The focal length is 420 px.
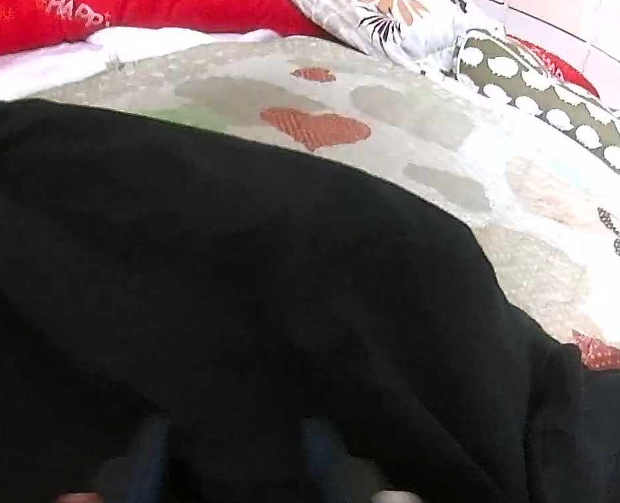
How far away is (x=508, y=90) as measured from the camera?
1.752ft

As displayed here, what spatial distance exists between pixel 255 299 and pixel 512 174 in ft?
0.992

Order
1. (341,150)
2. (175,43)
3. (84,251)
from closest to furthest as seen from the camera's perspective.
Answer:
1. (84,251)
2. (341,150)
3. (175,43)

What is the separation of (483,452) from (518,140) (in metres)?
0.425

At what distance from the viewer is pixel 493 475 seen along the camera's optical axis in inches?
4.15

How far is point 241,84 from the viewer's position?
15.79 inches

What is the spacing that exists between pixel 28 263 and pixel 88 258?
2.6cm

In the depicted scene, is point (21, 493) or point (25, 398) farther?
point (25, 398)

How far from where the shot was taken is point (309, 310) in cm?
13.5

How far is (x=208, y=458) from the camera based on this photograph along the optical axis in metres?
0.103

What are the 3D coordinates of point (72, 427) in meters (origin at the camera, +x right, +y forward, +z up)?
(-0.073, 0.105, -0.054)

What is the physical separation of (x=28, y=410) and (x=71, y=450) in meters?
0.023

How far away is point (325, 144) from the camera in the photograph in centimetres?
30.7

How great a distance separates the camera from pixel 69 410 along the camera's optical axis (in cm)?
10.8

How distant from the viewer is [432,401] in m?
0.118

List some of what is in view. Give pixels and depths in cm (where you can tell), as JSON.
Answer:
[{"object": "green bolster", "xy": [580, 123]}, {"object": "patchwork quilt", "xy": [458, 177], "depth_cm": 30.8}, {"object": "floral pillow", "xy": [378, 3], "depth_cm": 58.8}, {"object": "black pants", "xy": [224, 272], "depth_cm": 14.5}]

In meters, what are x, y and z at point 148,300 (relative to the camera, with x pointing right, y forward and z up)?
(-0.055, 0.134, -0.016)

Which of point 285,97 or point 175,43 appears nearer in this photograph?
point 285,97
